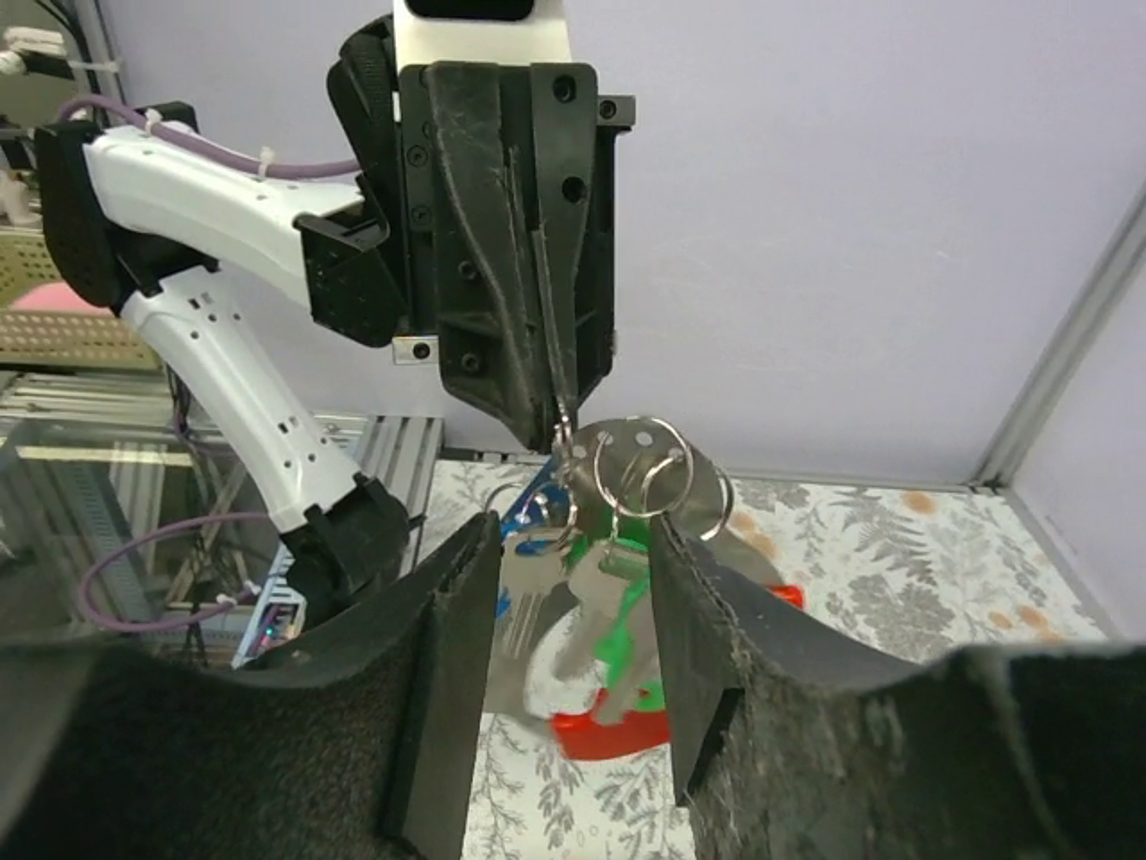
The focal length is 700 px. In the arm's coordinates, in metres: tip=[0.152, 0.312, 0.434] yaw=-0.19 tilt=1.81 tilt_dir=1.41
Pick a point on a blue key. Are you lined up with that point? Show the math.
Blue key: pixel (534, 516)
Where the gripper would land if lowered straight down: below the image
Gap right in the image ≈ -0.009 m
Gap up in the image ≈ 0.016 m
Image right, in the arm's axes = (cos(yaw), sin(yaw)) = (cos(-0.19), sin(-0.19)) = (0.982, -0.189)
Image up, in the arm's axes = (-sin(yaw), cos(yaw)) = (0.189, 0.982)
Move = gap right × image right + gap up × image up = -0.009 × (0.982, -0.189) + 0.016 × (0.189, 0.982) = (-0.006, 0.017) m
Goal = tip + move = (0.152, 0.312) + (-0.006, 0.017) = (0.146, 0.329) m
Distance to move = √((-0.006)² + 0.017²) = 0.018 m
Lined up (within 0.02 m)? 0.018 < 0.02, so yes
